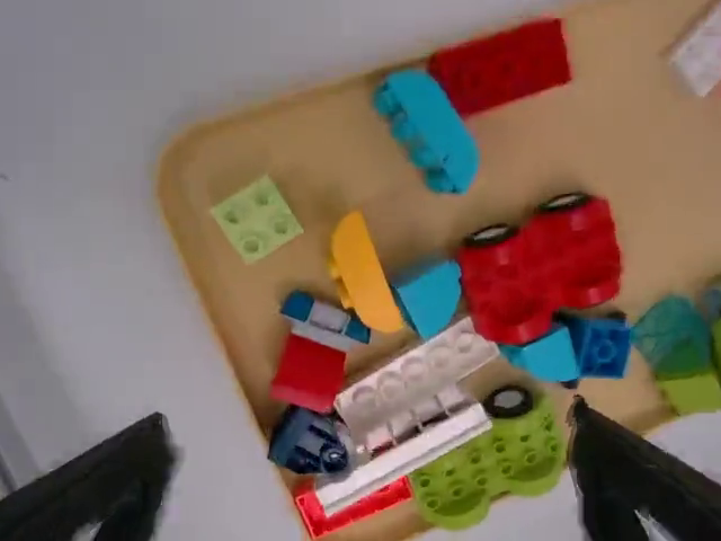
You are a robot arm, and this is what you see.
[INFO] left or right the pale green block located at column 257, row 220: left
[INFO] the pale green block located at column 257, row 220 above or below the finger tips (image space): above
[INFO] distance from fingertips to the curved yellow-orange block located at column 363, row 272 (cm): 12.3
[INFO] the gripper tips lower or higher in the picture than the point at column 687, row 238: lower
